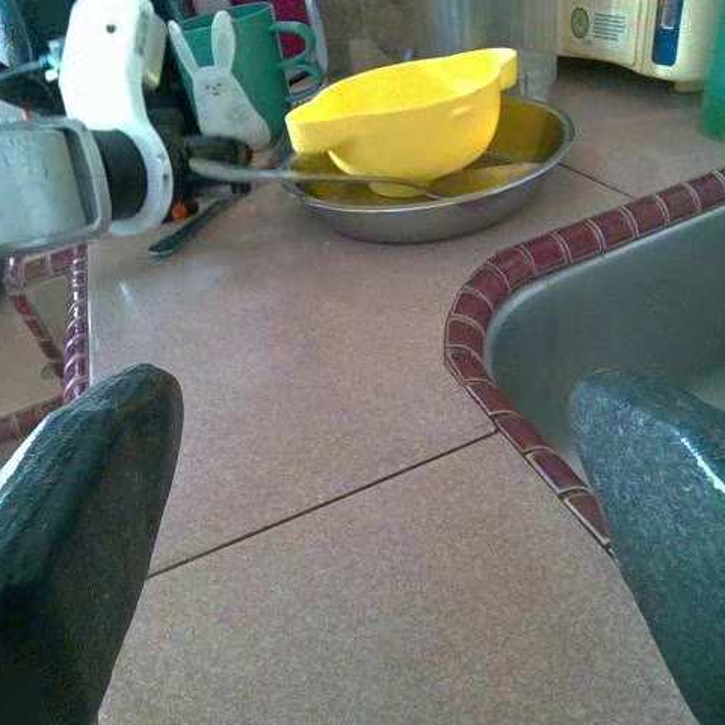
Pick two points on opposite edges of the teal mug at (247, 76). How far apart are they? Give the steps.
Real span ≈ 9.5 cm
Opposite edges: (185, 91), (308, 63)
Span in pixels = sqrt((308 - 185)^2 + (91 - 63)^2) = 126 px
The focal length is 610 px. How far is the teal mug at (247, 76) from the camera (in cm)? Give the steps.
Depth = focal length * real span / span in pixels = 610 * 9.5 / 126 = 46.0 cm
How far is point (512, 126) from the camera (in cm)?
35.4
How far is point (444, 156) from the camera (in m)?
0.322
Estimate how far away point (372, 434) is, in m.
0.219
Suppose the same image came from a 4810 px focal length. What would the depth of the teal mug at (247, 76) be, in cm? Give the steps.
Depth = focal length * real span / span in pixels = 4810 * 9.5 / 126 = 362.7 cm
